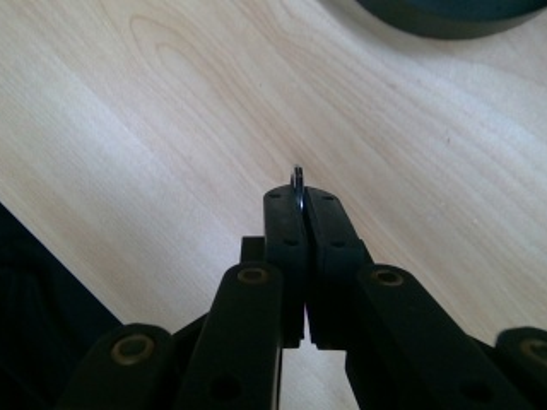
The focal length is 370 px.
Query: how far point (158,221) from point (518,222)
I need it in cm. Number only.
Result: 20.4
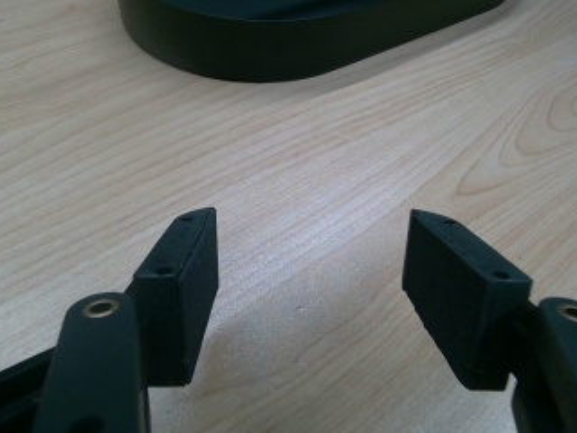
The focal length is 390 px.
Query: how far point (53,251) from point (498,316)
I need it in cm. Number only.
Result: 12.8
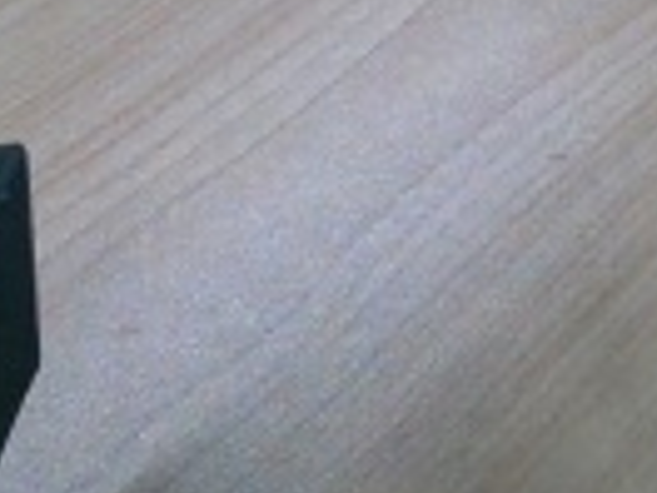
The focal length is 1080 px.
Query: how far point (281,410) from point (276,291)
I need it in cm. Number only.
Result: 1.6
